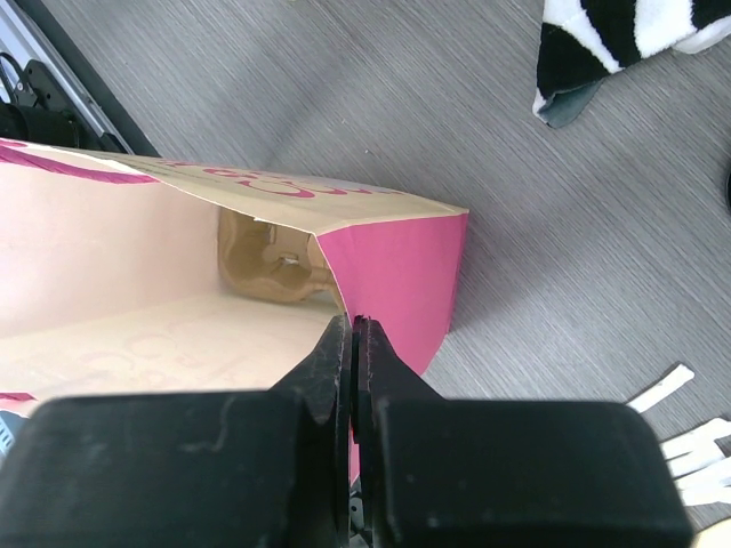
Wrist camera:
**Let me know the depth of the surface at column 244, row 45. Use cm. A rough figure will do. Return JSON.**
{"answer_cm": 42}

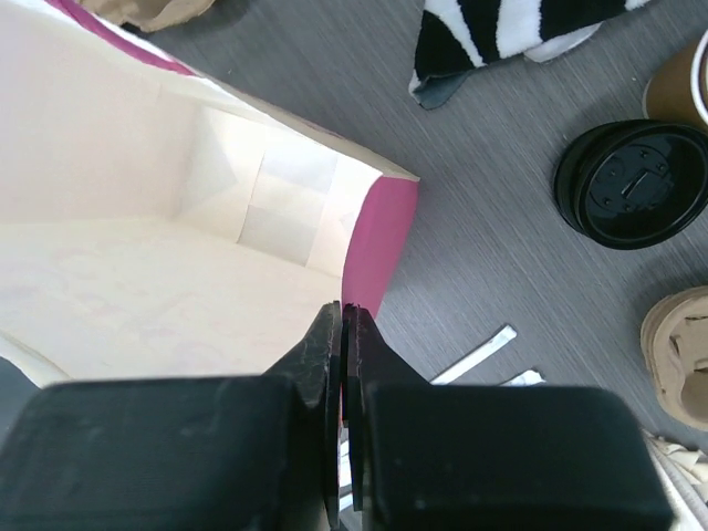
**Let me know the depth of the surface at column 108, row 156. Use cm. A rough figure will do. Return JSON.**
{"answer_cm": 29}

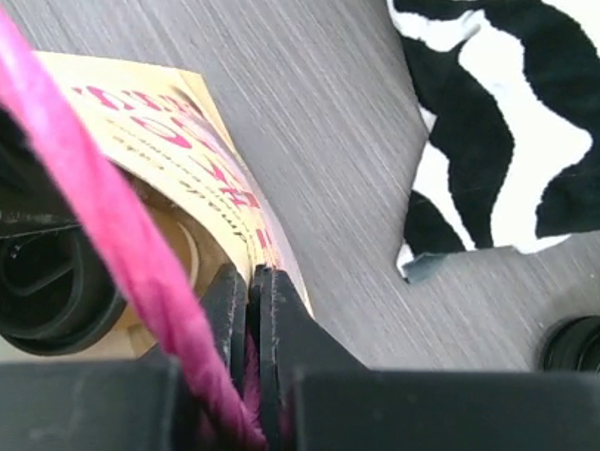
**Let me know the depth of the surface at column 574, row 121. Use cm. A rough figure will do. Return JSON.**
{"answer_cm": 39}

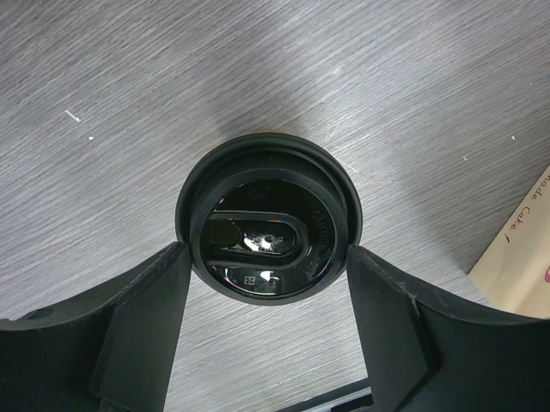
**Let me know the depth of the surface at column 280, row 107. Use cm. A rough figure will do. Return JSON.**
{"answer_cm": 23}

